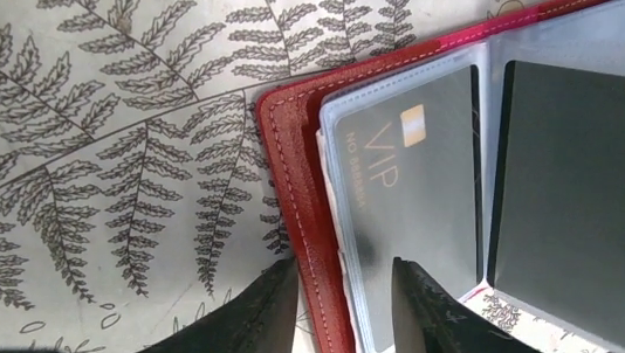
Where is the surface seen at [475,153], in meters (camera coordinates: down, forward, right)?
(-0.007, 0.160, 0.053)

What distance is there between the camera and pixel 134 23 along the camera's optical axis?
11.2 centimetres

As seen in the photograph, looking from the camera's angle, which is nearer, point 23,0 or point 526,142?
point 23,0

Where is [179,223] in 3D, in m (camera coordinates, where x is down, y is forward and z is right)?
(0.012, 0.131, -0.033)

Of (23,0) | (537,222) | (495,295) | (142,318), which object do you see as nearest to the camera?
(23,0)

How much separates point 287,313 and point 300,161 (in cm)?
4.0

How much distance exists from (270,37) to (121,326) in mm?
83

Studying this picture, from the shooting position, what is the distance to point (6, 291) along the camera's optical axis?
0.381 ft

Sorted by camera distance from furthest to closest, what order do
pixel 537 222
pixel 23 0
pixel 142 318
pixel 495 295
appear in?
pixel 495 295 → pixel 537 222 → pixel 142 318 → pixel 23 0

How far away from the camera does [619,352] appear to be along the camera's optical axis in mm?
145

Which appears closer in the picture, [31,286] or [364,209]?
[31,286]

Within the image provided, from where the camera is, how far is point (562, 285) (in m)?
0.157

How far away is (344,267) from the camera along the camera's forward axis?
5.90 inches

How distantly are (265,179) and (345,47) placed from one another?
1.64 inches

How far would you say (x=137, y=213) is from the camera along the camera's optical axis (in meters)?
0.125

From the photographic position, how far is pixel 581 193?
0.140 metres

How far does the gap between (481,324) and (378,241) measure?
0.063 metres

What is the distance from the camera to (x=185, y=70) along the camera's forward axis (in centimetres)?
12.0

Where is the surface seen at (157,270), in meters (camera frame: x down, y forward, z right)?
(0.024, 0.132, -0.040)

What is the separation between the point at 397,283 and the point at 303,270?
28mm

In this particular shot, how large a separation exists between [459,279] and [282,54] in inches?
4.05

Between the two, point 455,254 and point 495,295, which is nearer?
point 455,254

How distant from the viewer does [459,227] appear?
0.168 meters
